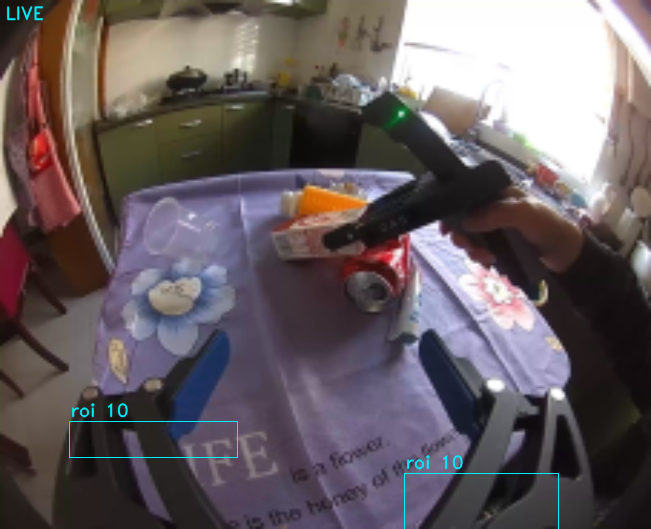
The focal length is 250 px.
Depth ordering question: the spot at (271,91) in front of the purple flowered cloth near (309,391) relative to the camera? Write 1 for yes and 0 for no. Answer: 0
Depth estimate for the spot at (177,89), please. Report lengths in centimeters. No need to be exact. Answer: 120
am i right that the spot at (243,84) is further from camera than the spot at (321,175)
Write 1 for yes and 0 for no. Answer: 1
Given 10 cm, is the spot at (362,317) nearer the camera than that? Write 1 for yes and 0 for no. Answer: 0
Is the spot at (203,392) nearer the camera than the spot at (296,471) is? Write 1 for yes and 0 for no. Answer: 1
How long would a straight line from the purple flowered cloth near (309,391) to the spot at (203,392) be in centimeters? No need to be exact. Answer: 13
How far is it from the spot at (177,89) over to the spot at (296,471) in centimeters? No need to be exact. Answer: 203
